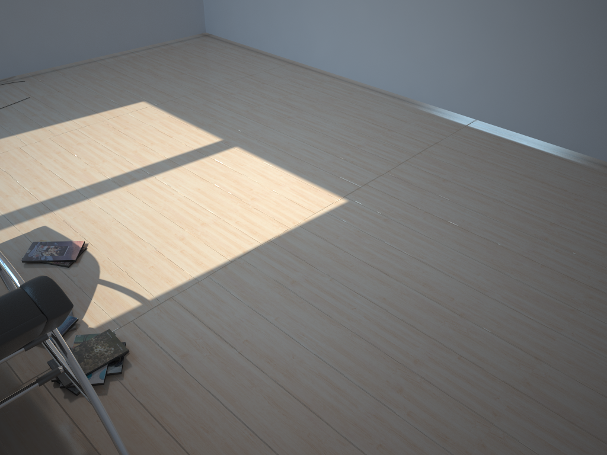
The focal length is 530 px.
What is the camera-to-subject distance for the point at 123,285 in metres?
2.97

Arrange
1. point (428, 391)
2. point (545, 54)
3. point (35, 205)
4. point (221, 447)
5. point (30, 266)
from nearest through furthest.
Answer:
point (221, 447)
point (428, 391)
point (30, 266)
point (35, 205)
point (545, 54)

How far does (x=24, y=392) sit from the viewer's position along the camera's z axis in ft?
6.59

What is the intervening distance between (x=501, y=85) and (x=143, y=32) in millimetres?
4286

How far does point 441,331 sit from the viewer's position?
274 cm

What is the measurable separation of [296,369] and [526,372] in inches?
43.5

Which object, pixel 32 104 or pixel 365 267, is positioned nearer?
pixel 365 267

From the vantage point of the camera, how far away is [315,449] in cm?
217

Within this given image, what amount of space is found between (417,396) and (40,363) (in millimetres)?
1782

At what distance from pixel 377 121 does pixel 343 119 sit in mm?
317

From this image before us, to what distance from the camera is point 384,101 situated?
5.33 meters

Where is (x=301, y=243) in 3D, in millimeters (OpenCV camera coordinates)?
(-13, 100, 3336)

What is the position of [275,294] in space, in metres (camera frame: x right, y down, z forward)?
(-0.15, 0.38, 2.94)

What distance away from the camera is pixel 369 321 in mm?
2784

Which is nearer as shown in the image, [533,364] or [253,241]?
[533,364]

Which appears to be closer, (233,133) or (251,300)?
(251,300)

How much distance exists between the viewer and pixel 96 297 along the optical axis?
2.89 m

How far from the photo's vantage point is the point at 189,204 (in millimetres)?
3674

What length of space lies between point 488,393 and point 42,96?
490cm

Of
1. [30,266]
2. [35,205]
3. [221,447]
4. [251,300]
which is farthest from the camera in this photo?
[35,205]

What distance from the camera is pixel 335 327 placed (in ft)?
9.00

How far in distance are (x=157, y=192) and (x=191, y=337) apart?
148cm

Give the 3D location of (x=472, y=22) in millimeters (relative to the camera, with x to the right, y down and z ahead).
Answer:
(1462, -1780, 4556)
